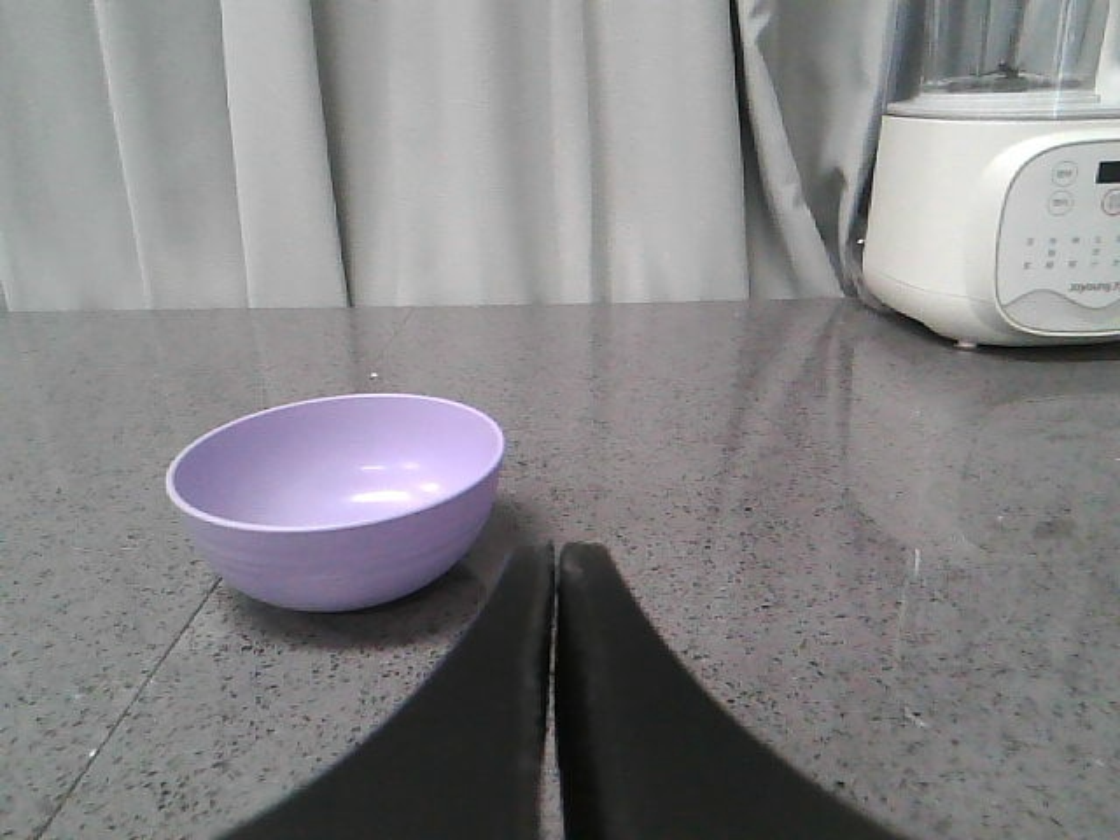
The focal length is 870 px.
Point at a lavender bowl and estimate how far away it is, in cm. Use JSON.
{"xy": [336, 503], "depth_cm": 40.6}
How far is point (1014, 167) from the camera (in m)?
0.575
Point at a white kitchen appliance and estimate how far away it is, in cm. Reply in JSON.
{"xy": [993, 223], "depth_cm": 58.9}
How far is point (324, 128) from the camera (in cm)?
77.1
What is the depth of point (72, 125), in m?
0.793
